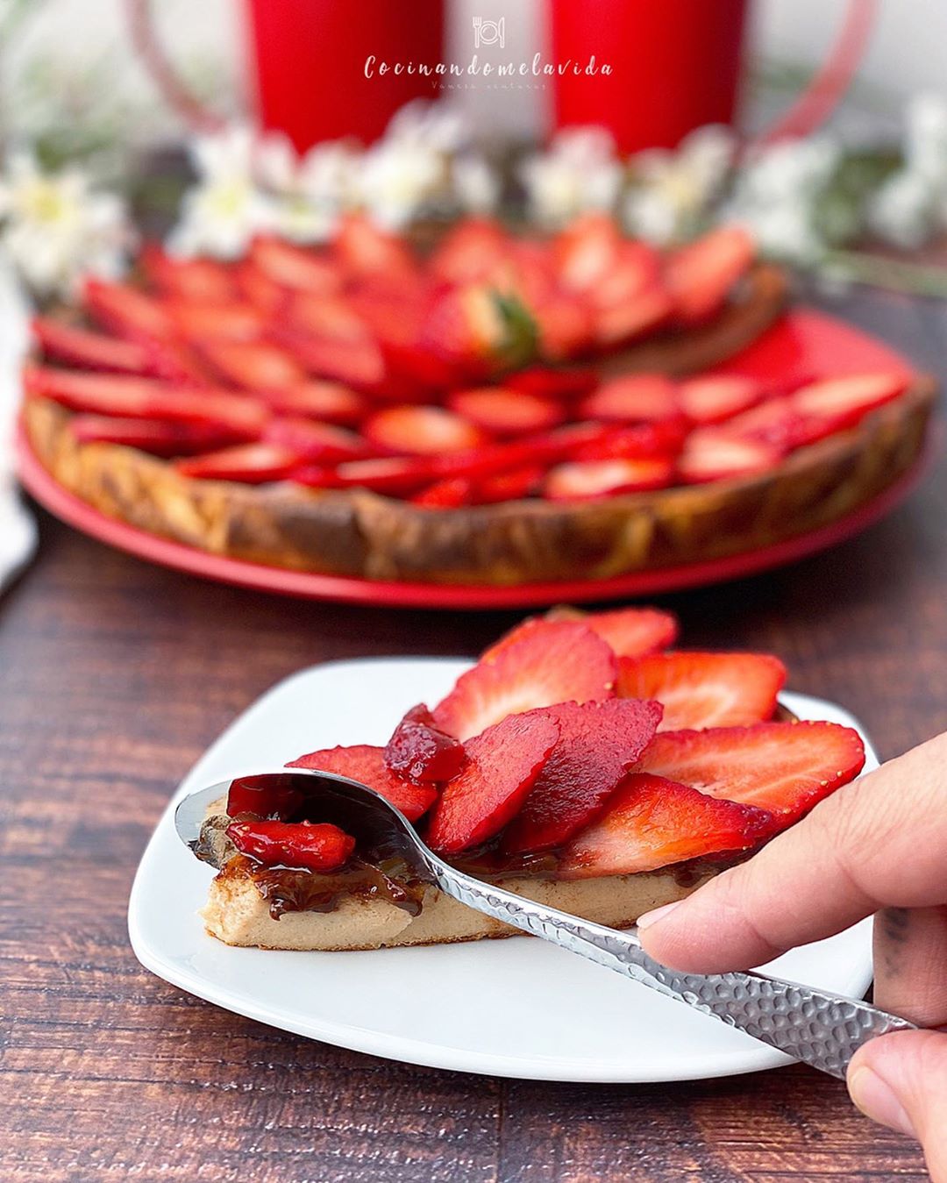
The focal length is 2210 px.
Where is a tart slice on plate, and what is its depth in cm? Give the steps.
Position in the image: (536, 793)
Edges: (214, 883), (852, 731)
Apparent size = sqrt((852 - 214)^2 + (883 - 731)^2) = 656 px
Physical size: about 13.3 cm
Depth = focal length * physical size / apparent size = 2210 * 13.3 / 656 = 44.8 cm
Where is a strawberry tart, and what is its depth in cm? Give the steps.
Position in the image: (455, 409)
Edges: (30, 394), (923, 423)
Apparent size = sqrt((923 - 30)^2 + (423 - 394)^2) = 893 px
Physical size: about 25.6 cm
Depth = focal length * physical size / apparent size = 2210 * 25.6 / 893 = 63.4 cm
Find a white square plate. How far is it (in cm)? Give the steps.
Position in the image: (437, 983)
Edges: (153, 836), (785, 1060)
Apparent size = sqrt((785 - 153)^2 + (1060 - 836)^2) = 671 px
Physical size: about 13.3 cm
Depth = focal length * physical size / apparent size = 2210 * 13.3 / 671 = 43.8 cm
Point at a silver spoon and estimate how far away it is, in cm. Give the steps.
Position in the image: (611, 948)
Edges: (192, 794), (913, 1024)
Apparent size = sqrt((913 - 192)^2 + (1024 - 794)^2) = 757 px
Physical size: about 14.0 cm
Depth = focal length * physical size / apparent size = 2210 * 14.0 / 757 = 40.9 cm
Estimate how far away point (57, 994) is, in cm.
45.3
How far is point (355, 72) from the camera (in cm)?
82.4
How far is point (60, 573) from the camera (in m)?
0.626
